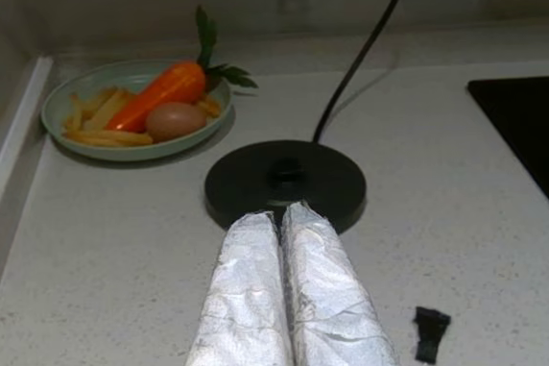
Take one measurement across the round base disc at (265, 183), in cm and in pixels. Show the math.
True span ≈ 14.2 cm
Edges: (206, 181), (366, 188)
Span in the image = √((366 − 206)² + (188 − 181)²) = 160 px
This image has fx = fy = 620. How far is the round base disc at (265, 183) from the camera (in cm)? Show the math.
Depth = focal length × true span / span in the image = 620 × 14.2 / 160 = 55.0 cm
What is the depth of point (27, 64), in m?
0.679
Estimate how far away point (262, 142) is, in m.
0.602
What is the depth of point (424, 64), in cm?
73.2
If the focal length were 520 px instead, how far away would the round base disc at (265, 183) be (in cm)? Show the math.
Depth = focal length × true span / span in the image = 520 × 14.2 / 160 = 46.1 cm
